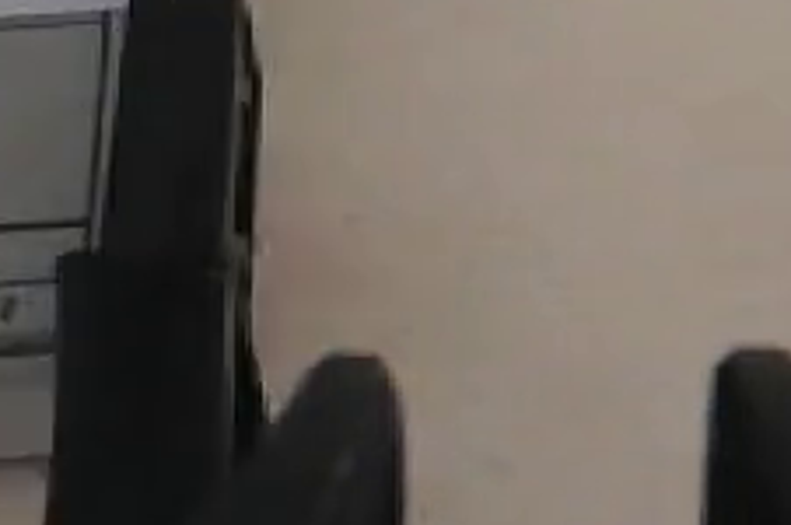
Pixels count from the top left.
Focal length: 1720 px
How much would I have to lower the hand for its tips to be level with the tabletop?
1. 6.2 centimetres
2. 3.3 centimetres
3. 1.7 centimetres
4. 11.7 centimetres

4

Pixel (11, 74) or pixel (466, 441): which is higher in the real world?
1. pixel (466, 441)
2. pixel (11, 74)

2

